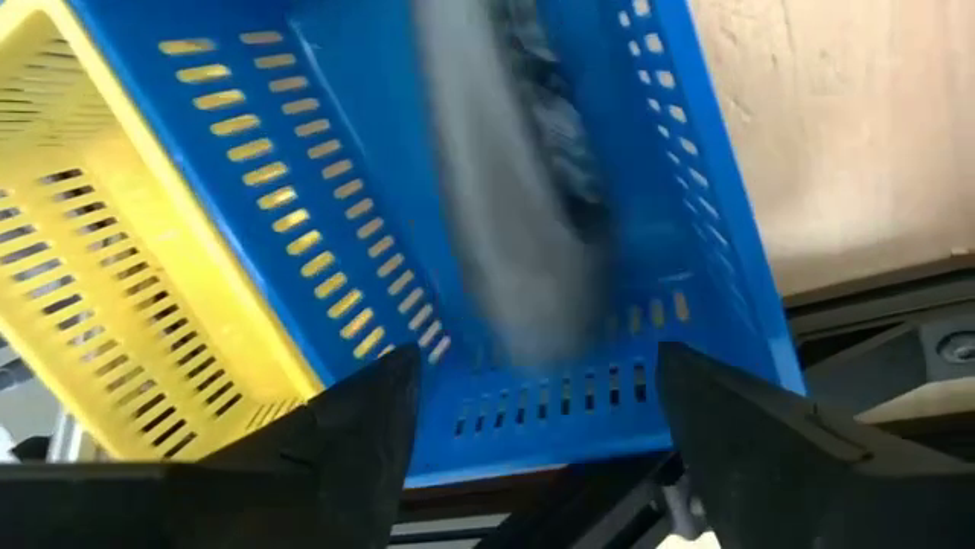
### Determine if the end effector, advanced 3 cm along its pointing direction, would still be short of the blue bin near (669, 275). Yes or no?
Yes.

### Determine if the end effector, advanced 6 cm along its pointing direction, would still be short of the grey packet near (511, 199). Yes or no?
No.

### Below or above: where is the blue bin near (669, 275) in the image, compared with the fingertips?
Above.

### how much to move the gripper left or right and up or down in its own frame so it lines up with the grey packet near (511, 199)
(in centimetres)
Left: 0.5 cm, up: 2.8 cm.

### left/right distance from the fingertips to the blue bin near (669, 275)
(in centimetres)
Right: 4.5 cm.

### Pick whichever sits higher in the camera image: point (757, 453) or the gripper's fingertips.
The gripper's fingertips.

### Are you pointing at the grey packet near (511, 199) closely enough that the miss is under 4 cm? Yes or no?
Yes.

